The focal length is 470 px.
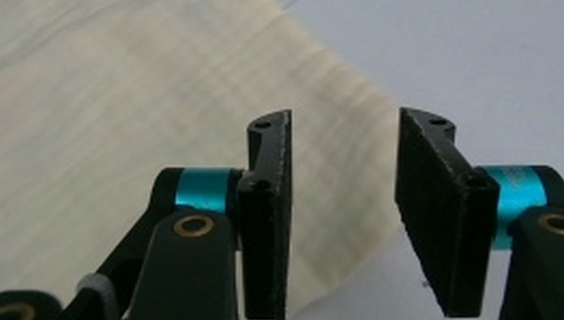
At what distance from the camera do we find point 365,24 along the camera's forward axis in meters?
0.188

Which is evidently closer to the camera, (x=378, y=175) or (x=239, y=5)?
(x=378, y=175)

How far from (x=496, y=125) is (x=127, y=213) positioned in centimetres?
13.2

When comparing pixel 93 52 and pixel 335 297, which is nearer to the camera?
pixel 335 297

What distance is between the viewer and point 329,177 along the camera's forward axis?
0.524ft

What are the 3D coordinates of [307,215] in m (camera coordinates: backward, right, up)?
(-0.154, 0.009, -0.018)

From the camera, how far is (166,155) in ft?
0.547

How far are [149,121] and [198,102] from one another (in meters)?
0.019

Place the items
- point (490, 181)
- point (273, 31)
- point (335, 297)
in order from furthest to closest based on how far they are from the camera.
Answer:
point (273, 31) → point (335, 297) → point (490, 181)

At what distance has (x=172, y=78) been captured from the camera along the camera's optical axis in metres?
0.182

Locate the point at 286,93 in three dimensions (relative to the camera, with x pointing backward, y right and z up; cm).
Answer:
(-17.6, 0.2, 2.5)

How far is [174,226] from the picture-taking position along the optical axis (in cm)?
7.1

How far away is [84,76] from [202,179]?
0.125 metres

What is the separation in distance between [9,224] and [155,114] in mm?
60

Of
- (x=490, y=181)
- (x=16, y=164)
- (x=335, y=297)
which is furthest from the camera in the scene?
(x=16, y=164)

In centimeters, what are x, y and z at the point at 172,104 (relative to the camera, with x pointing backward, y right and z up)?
(-17.6, -4.1, 2.1)

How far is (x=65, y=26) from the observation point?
0.196 metres

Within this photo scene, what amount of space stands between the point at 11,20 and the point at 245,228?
18.0cm

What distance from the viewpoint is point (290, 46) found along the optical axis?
18.5 cm

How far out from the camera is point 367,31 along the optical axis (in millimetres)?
187

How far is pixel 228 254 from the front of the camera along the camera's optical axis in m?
0.064

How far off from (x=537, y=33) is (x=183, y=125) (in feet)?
0.477

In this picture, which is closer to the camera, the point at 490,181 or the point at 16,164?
the point at 490,181
